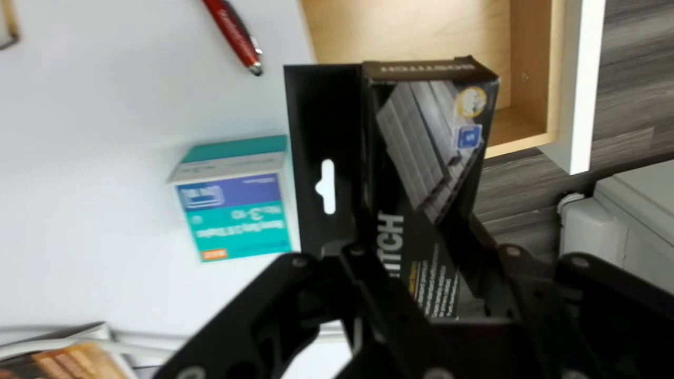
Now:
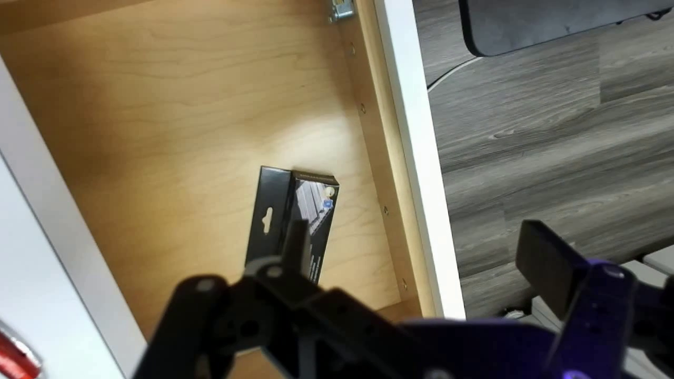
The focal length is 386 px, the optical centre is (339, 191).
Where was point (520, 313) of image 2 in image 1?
[580, 196]
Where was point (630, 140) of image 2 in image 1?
out of view
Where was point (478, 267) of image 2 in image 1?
hidden
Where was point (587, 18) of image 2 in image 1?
out of view
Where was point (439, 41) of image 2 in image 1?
out of view
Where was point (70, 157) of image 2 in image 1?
out of view
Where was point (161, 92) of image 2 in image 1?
out of view
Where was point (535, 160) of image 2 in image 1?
[630, 31]
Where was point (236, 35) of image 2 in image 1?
out of view
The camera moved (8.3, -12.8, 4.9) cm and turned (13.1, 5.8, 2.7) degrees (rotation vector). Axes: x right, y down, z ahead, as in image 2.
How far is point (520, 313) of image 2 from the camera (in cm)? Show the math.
Same point in image 1: (580, 196)
Lens distortion: small
With the camera's turn undone = (580, 196) rotated by (-13.1, -5.8, -2.7) degrees = (536, 273)
Disparity in y = 273 - 313 = -40 px
Pixels from centre = 273 - 191 = 82 px
Depth = (focal length · move down - pixels from centre · move ahead) / disparity = (386 · (-12.8) - 82 · 4.9) / (-40) = (-4940.8 - 401.8) / (-40) = -5342.6 / (-40) = 133.6 cm
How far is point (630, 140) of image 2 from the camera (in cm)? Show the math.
Same point in image 1: out of view, so can't triangulate
Estimated depth ≈ 128.8 cm
